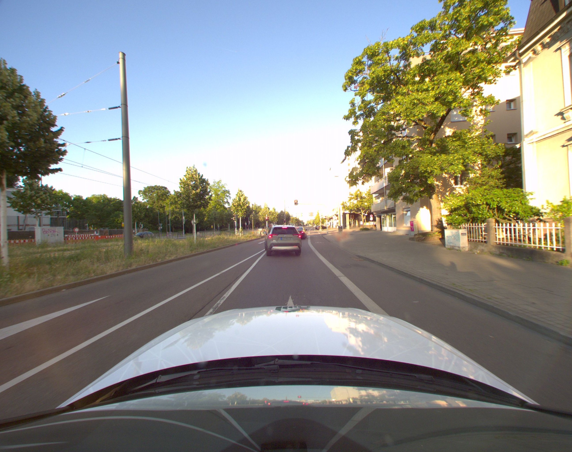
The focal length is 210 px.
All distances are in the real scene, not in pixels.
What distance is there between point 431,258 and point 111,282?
35.8ft

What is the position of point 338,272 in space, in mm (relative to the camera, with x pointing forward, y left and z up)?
(7266, -1635, -1594)

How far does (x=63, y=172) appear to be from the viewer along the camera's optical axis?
295 inches

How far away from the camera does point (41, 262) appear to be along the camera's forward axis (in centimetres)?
714

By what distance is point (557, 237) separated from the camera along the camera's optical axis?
20.1 ft

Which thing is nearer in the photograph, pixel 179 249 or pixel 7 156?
pixel 7 156

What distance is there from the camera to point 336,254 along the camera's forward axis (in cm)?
1201

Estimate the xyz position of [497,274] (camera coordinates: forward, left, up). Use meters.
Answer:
(5.61, -5.45, -1.28)

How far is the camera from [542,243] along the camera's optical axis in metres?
7.57

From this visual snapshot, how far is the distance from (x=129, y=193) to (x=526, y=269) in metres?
15.1

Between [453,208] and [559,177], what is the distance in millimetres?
4229

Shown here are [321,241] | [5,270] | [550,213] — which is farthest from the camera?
[321,241]

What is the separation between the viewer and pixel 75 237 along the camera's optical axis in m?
30.6

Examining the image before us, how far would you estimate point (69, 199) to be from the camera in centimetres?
7966

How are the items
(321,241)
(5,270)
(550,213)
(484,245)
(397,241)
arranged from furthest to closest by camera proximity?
(321,241)
(397,241)
(484,245)
(550,213)
(5,270)

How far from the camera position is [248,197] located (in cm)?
2654

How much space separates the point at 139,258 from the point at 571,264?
15.0 metres

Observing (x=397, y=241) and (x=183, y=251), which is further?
(x=397, y=241)

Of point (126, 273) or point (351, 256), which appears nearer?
point (126, 273)

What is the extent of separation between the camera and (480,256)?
8075 millimetres

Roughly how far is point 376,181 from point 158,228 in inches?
2778

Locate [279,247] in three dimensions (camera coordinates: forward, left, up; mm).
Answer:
(10537, 513, -1084)

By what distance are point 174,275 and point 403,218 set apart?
21.7 m
